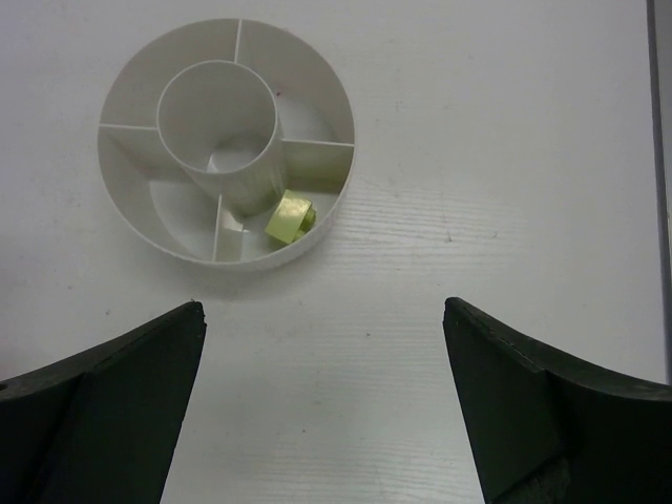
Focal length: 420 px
Question: The dish at (315, 95) or pixel (543, 112), farther from camera?
Answer: pixel (543, 112)

Question: Pixel (152, 70) or pixel (546, 39), farther from camera?
Answer: pixel (546, 39)

Question: Pixel (494, 400) or pixel (290, 456), farther from camera?
Answer: pixel (290, 456)

Question: Can you tell how far pixel (582, 227) is from the camera in m? Roughly is fine.
Answer: 0.34m

